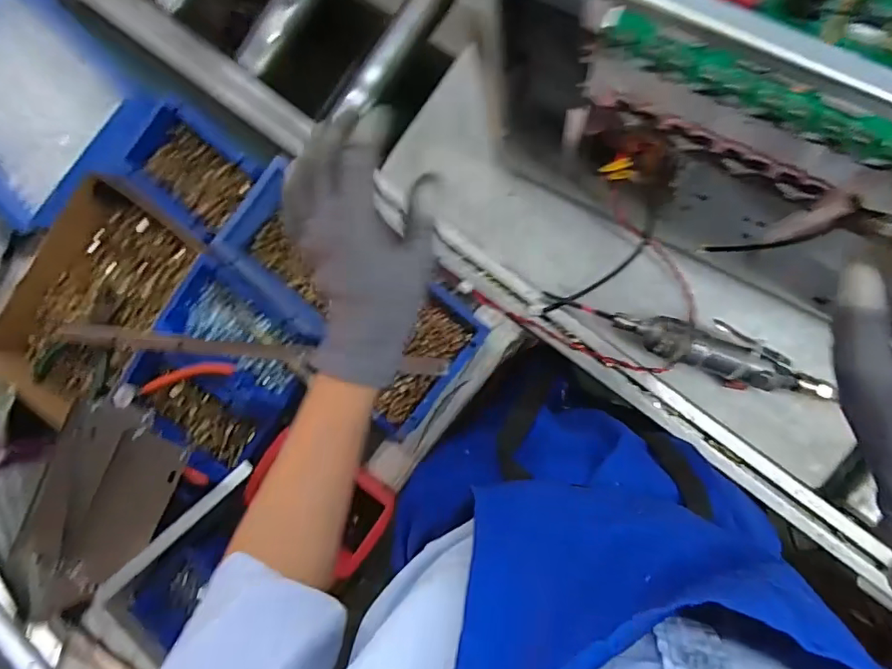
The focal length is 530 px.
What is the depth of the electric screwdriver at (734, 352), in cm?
56.3
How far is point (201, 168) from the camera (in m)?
0.57
